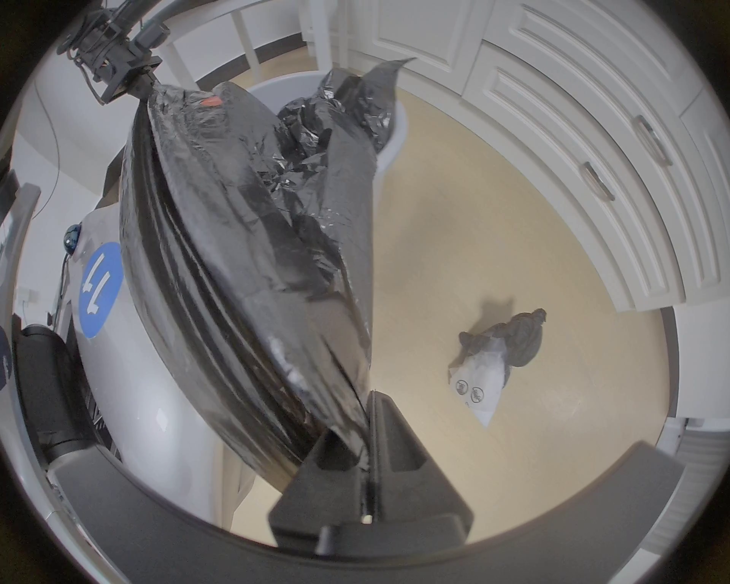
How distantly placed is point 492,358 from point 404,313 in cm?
16.4

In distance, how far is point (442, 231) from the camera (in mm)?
373

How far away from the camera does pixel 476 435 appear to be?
30.4 centimetres

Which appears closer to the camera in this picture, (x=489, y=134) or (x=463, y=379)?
(x=463, y=379)

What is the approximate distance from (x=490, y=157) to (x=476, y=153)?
4.4 centimetres

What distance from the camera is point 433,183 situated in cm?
39.4

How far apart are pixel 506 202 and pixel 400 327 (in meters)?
0.400

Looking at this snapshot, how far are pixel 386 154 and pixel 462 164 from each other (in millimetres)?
425

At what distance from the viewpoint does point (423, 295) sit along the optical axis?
13.79 inches

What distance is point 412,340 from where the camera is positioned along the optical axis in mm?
336

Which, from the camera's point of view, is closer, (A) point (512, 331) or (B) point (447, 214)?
(A) point (512, 331)

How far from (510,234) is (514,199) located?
0.371 ft

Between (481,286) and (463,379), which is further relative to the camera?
(481,286)

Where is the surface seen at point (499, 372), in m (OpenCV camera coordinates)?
(0.207, 0.123, 0.254)

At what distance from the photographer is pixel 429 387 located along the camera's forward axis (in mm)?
322

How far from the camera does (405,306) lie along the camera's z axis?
13.66 inches

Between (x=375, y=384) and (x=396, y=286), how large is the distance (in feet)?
0.581

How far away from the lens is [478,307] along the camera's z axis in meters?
0.346

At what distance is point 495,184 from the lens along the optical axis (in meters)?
0.399

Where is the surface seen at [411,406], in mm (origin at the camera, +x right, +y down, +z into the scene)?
(84, 204, 316)

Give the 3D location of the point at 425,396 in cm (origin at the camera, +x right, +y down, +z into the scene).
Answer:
(11.0, 18.7, 31.9)
